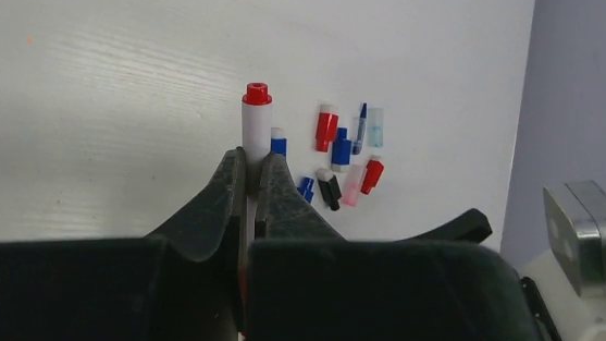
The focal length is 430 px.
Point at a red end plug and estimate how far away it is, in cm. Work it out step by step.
Pixel: (373, 169)
Edge pixels: (363, 193), (379, 158)
Size in pixels = √((379 − 363)² + (193 − 158)²) = 38 px
True size ≈ 3.8 cm
Distance = focal length × true size / size in pixels = 430 × 3.8 / 38 = 43.0 cm
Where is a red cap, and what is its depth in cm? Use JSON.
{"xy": [257, 95], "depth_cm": 13.6}
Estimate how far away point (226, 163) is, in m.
0.13
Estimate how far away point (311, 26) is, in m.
0.36
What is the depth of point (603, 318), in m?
0.18
